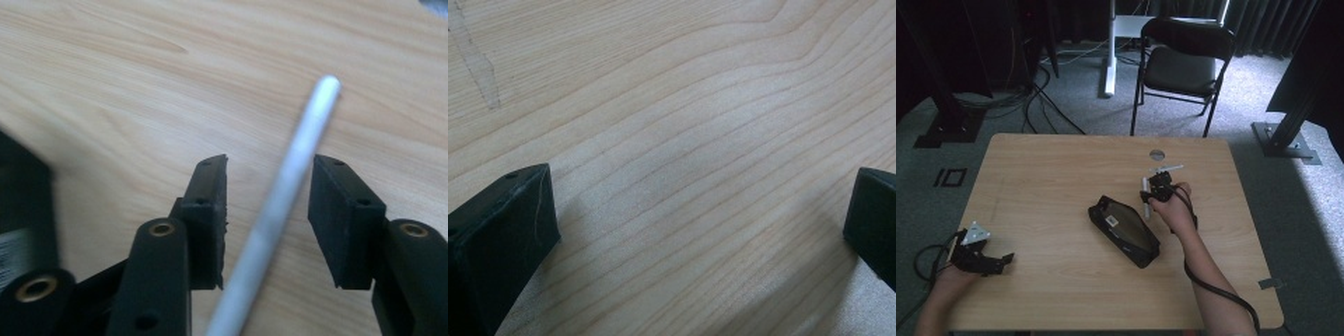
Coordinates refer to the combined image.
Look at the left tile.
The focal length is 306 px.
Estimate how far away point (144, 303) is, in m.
0.051
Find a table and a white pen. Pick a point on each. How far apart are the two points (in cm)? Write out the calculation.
Table: pixel (84, 84), depth ≈ 18.6 cm
White pen: pixel (279, 203), depth ≈ 13.8 cm
Gap in the image plane ≈ 13.2 cm
Depth gap = 18.6 - 13.8 = 4.8 cm
Distance = √(gap in the image plane² + depth gap²) = √(13.2² + 4.8²) = 14.0 cm
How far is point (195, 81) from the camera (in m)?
0.179
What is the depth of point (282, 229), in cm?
13.8
